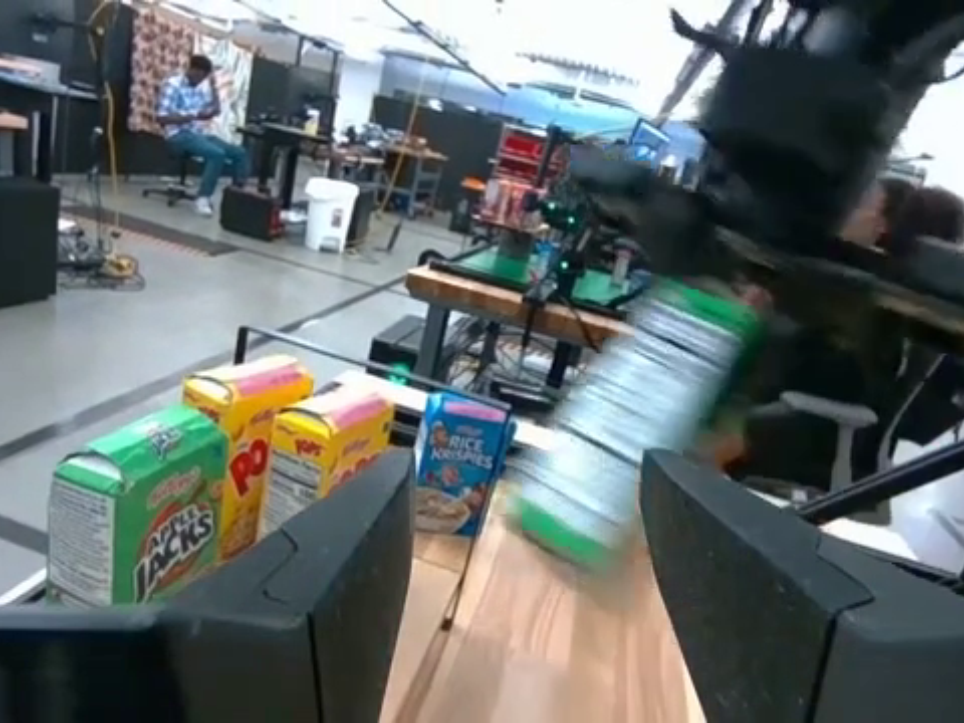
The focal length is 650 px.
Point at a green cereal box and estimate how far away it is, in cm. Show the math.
Pixel: (137, 485)
Edges: (49, 506), (217, 506)
Size in pixels = 217 - 49 = 168 px
Real size: about 7.9 cm
Distance = focal length * real size / size in pixels = 650 * 7.9 / 168 = 30.6 cm
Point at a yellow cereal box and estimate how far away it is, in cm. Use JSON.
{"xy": [244, 392], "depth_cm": 38.7}
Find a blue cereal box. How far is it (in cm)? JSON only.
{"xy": [466, 428], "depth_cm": 56.7}
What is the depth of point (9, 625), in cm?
3.4
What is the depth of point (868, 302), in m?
0.251
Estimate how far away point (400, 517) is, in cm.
8.8
